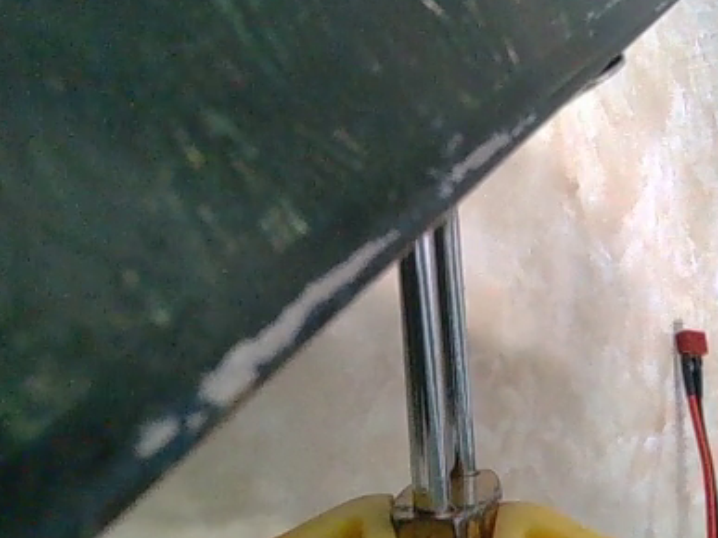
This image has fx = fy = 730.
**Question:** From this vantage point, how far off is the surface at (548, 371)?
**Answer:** 22.9 centimetres

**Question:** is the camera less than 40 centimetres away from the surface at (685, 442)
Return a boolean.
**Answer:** true

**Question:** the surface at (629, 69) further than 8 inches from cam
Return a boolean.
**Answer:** true

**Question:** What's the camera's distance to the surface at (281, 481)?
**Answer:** 14.3 centimetres

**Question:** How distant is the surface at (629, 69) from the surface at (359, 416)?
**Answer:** 23.3 centimetres

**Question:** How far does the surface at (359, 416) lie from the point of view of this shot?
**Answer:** 16.1 centimetres

